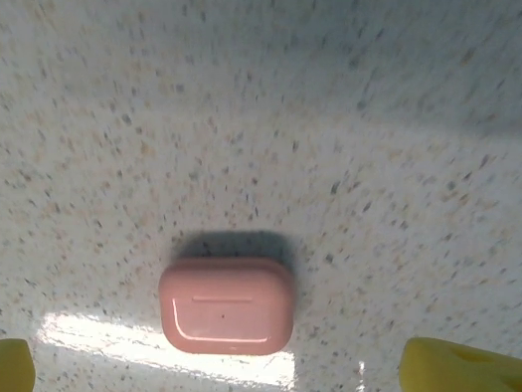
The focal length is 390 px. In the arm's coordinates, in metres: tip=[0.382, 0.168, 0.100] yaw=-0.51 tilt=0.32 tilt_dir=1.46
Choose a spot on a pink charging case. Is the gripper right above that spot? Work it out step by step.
Pink charging case: pixel (224, 305)
Where the gripper would land: (236, 266)
Gap right in the picture ≈ -0.005 m
Gap up in the picture ≈ -0.017 m
Picture right, in the arm's axes = (cos(yaw), sin(yaw)) = (cos(-0.51), sin(-0.51)) = (0.873, -0.488)
Picture up, in the arm's axes = (-sin(yaw), cos(yaw)) = (0.488, 0.873)
Move = gap right · picture right + gap up · picture up = -0.005 · (0.873, -0.488) + (-0.017) · (0.488, 0.873) = (-0.013, -0.012) m
Target = tip + move = (0.382, 0.168) + (-0.013, -0.012) = (0.369, 0.156) m
Length of the move = √((-0.013)² + (-0.012)²) = 0.018 m
Lined up (within 0.02 m)? 0.018 < 0.02, so yes
